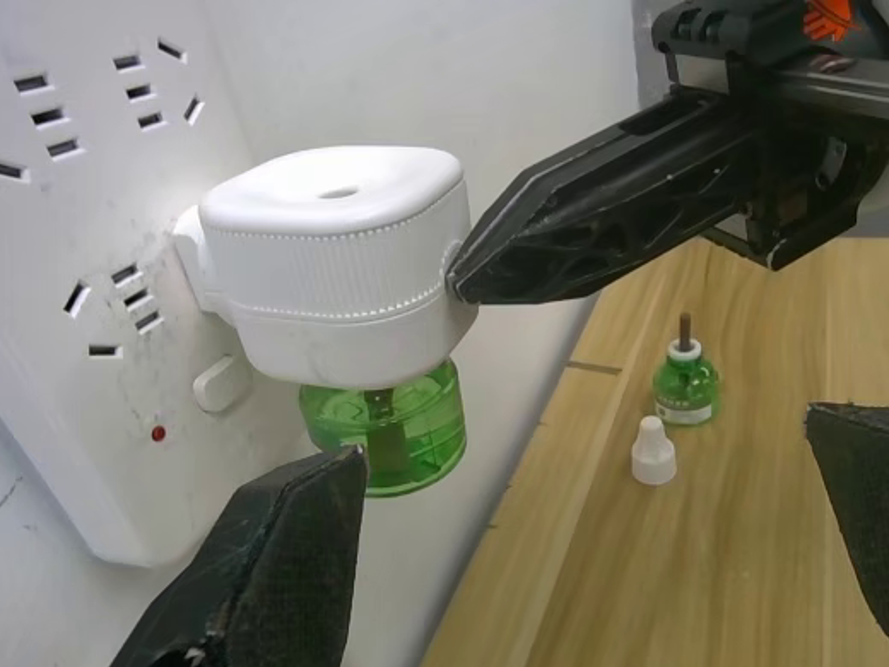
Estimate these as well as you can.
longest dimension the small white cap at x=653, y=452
Estimated 4.2 centimetres.
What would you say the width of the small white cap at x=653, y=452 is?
Roughly 2.7 centimetres.
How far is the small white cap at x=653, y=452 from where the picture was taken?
I'd estimate 40.5 centimetres.
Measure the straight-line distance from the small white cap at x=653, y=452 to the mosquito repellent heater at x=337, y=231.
Approximately 30.1 centimetres.
